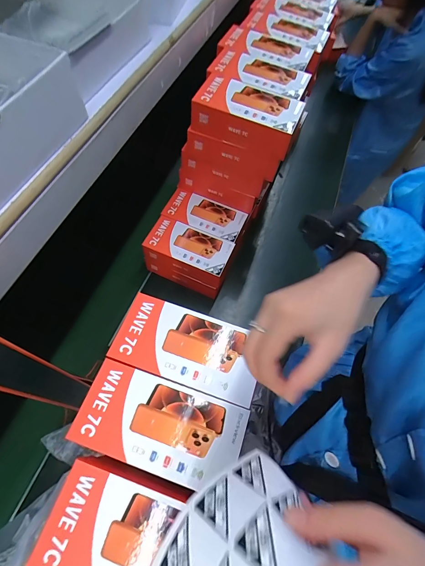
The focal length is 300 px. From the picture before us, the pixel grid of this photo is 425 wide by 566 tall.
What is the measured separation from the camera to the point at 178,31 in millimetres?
489

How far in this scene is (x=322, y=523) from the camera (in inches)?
7.50

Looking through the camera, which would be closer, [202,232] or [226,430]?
[226,430]

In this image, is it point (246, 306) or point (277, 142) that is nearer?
point (277, 142)

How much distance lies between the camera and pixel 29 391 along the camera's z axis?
34.7 cm

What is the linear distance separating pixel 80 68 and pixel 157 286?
1.595 ft

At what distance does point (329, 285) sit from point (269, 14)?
83.7 cm

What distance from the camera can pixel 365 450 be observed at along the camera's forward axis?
36.4 cm

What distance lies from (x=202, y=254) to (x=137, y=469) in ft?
1.39

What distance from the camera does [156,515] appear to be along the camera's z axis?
295 mm

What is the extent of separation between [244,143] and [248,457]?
0.50m

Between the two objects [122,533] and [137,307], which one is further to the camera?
[137,307]

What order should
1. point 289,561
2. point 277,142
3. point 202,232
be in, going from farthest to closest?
1. point 202,232
2. point 277,142
3. point 289,561

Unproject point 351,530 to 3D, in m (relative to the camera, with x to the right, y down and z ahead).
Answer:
(0.086, 0.152, 0.186)

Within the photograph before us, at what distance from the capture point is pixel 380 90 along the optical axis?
1.04m

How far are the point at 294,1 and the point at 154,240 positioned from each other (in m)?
0.77

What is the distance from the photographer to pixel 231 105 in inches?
20.86

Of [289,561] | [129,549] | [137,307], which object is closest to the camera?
[289,561]

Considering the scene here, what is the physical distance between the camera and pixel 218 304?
745mm

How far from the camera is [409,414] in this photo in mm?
270

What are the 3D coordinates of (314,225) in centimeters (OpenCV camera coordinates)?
(9.9, -5.5, 29.2)

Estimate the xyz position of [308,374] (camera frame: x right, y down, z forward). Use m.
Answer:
(0.076, 0.073, 0.239)

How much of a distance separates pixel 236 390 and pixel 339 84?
130.8cm
